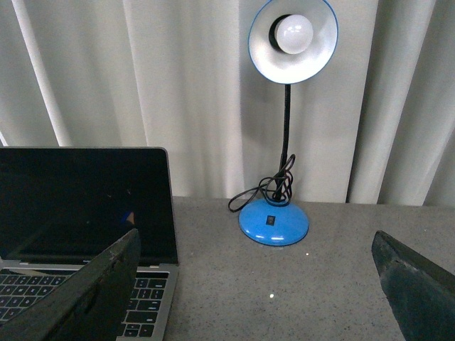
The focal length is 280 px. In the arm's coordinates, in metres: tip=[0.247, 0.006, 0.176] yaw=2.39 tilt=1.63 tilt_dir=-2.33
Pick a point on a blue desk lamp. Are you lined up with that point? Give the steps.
Blue desk lamp: at (284, 127)
Spot straight below the gripper: below the picture
Error right in the picture ≈ 0.092 m
Error up in the picture ≈ 0.409 m
Picture right, in the arm's axes = (cos(yaw), sin(yaw)) = (cos(2.39), sin(2.39)) = (-0.731, 0.683)
Picture up, in the arm's axes = (-sin(yaw), cos(yaw)) = (-0.683, -0.731)
Move = error right · picture right + error up · picture up = 0.092 · (-0.731, 0.683) + 0.409 · (-0.683, -0.731) = (-0.347, -0.236) m
Goal = tip + move = (0.247, 0.006) + (-0.347, -0.236) = (-0.100, -0.230) m
Length of the move = √((-0.347)² + (-0.236)²) = 0.420 m
Lined up (within 0.02 m)? 0.420 ≥ 0.02, so no
